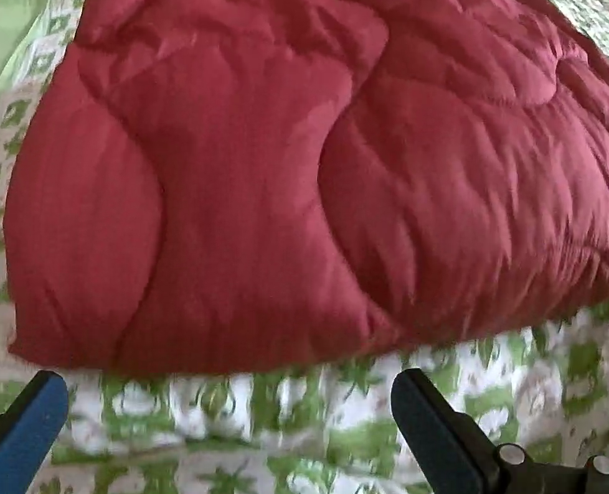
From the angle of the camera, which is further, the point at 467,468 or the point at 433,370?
the point at 433,370

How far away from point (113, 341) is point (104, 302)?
1.7cm

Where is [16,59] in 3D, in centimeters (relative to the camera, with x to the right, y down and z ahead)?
(-33.9, -24.2, 33.1)

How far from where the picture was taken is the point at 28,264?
0.127m

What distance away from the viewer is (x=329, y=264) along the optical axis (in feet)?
0.441

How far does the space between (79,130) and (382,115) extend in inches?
5.47

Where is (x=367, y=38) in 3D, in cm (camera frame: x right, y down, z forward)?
(3.9, -11.3, 18.7)

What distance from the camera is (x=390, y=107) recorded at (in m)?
0.157

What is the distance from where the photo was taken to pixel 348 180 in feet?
0.463

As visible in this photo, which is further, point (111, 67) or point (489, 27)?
point (489, 27)

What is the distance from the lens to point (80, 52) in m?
0.192

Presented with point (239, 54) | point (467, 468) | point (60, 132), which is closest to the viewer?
point (467, 468)

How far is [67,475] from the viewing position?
126mm

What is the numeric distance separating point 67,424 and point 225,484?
9.1cm

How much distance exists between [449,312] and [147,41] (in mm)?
203

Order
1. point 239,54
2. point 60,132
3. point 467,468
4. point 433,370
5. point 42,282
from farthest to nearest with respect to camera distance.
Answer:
1. point 433,370
2. point 239,54
3. point 60,132
4. point 42,282
5. point 467,468

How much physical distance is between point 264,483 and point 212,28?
0.231 m

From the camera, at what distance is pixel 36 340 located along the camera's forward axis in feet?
0.422

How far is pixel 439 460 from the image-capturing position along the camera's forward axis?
7.9 cm

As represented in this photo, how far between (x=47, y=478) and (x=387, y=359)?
7.28 inches

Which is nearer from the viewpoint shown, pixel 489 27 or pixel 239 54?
pixel 239 54

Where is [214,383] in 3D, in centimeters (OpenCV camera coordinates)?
(-4.3, 6.7, 17.6)

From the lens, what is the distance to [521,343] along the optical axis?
213mm
